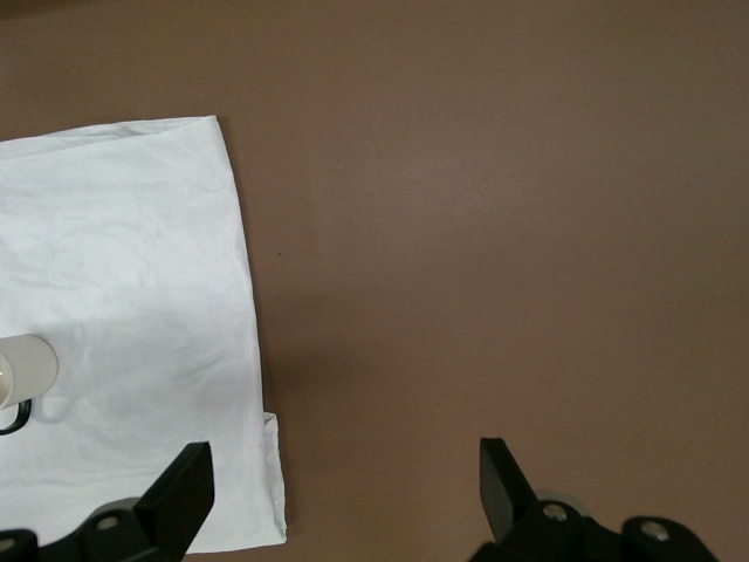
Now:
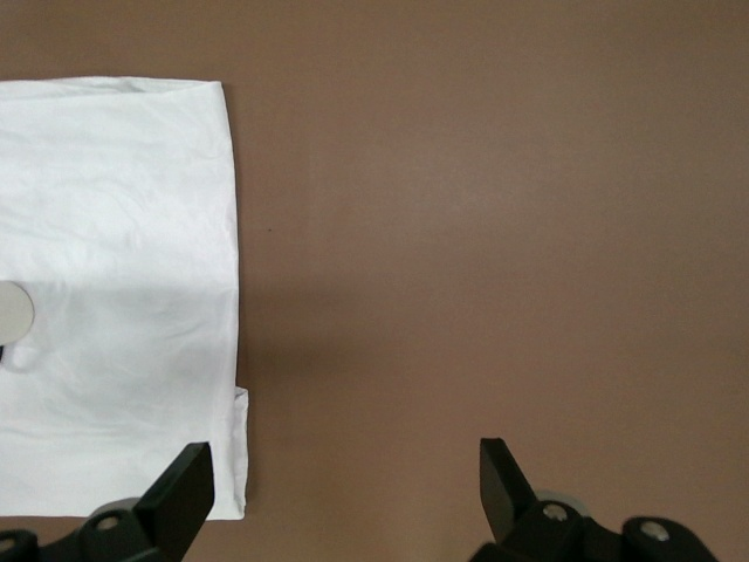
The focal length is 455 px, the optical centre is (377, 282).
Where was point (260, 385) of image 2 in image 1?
[287, 409]
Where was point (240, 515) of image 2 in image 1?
[282, 539]
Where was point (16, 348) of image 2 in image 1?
[45, 399]
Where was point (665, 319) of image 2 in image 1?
[680, 295]
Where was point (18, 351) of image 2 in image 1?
[46, 402]
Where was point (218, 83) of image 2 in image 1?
[213, 117]
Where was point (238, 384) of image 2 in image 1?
[266, 410]
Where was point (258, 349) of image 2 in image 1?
[281, 372]
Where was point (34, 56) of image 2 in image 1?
[32, 113]
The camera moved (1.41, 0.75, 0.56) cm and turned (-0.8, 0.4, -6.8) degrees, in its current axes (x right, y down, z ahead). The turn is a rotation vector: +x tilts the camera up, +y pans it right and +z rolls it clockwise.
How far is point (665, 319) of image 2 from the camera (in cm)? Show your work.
Match in image 1: (680, 295)
Lens distortion: small
Without the rotation = (680, 295) rotated by (0.8, -0.4, 6.8) degrees = (672, 324)
Disparity in x = 672 - 665 = 7 px, too small to triangulate
Depth ≈ 62.1 cm
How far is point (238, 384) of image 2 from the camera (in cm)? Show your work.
Match in image 1: (266, 410)
Lens distortion: small
Without the rotation = (266, 410) rotated by (0.8, -0.4, 6.8) degrees = (249, 389)
Disparity in x = 249 - 238 = 11 px
Pixels from centre = 249 - 377 = -128 px
Depth = (focal length * move right - pixels from centre * move ahead) / disparity = (455 * 1.41 - (-128) * 0.56) / 11 = (641.55 - (-71.68)) / 11 = 713.23 / 11 = 64.8 cm
